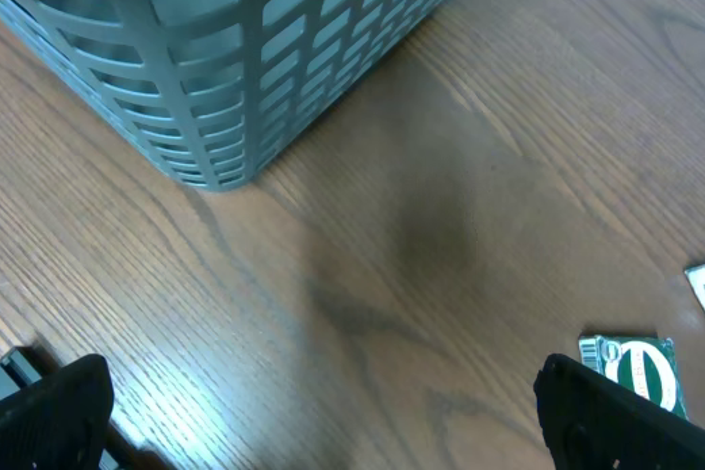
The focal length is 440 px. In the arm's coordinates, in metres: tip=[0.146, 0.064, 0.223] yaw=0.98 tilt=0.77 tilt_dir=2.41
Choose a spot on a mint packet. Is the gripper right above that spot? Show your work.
Mint packet: at (635, 360)
Spot straight below the gripper: (276, 371)
Offset right in the image ≈ 0.268 m
Offset up in the image ≈ 0.009 m
Image right, in the arm's axes = (cos(yaw), sin(yaw)) = (cos(0.98), sin(0.98)) = (0.557, 0.830)
Image up, in the arm's axes = (-sin(yaw), cos(yaw)) = (-0.830, 0.557)
Move = offset right × image right + offset up × image up = 0.268 × (0.557, 0.830) + 0.009 × (-0.830, 0.557) = (0.142, 0.227) m
Target = tip + move = (0.146, 0.064) + (0.142, 0.227) = (0.288, 0.291) m
Length of the move = √(0.142² + 0.227²) = 0.268 m
Lined up (within 0.02 m)? 0.268 ≥ 0.02, so no
